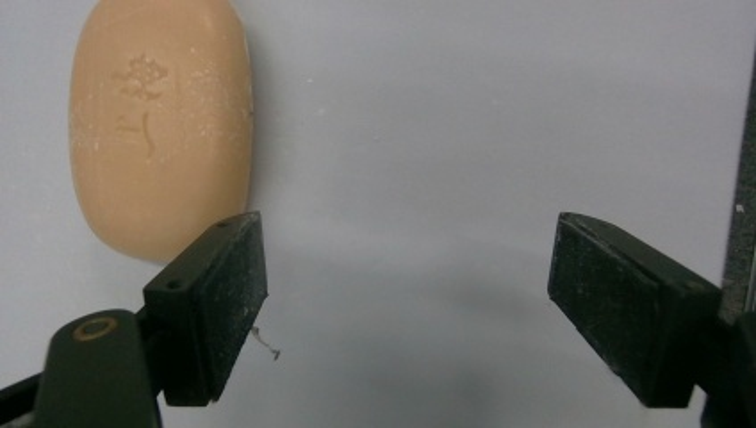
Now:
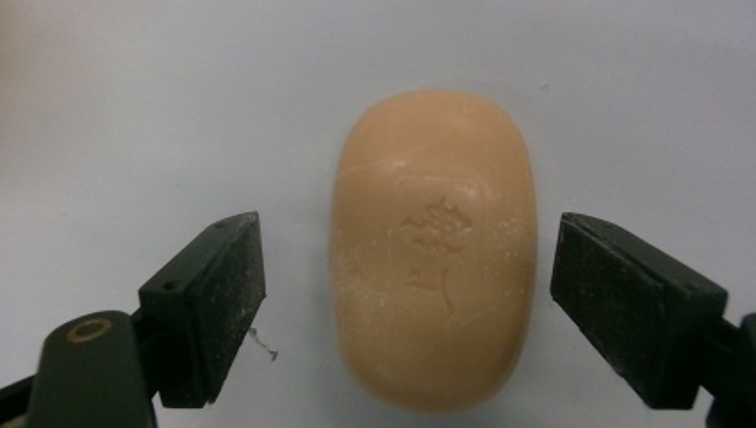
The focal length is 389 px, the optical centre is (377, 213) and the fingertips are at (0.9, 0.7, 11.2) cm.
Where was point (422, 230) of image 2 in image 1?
[127, 81]
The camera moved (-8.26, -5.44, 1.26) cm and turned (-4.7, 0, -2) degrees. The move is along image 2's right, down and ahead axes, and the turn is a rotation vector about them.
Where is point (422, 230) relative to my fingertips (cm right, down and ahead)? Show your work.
In image 1: (127, 81)
Lens distortion: small
Corrected for the turn = (127, 81) rotated by (4.7, 0, 2) degrees = (124, 35)
Disparity in x = 124 - 422 = -298 px
Pixels from centre = 124 - 377 = -253 px
Depth = (focal length × move right - pixels from centre × move ahead) / disparity = (389 × (-8.26) - (-253) × 1.26) / (-298) = (-3213.14 - (-318.78)) / (-298) = -2894.36 / (-298) = 9.7 cm
Right of the camera = (x - centre x) × depth / focal length = (422 - 377) × 9.7 / 389 = 1.1 cm
Down from the camera = (y - centre y) × depth / focal length = (230 - 213) × 9.7 / 389 = 0.4 cm
From the fingertips = (right, down, depth) - fingertips = (1.1, 0.4, 9.7) - (0.9, 0.7, 11.2) = (0.2, -0.3, -1.5) cm
Between the fingers? yes
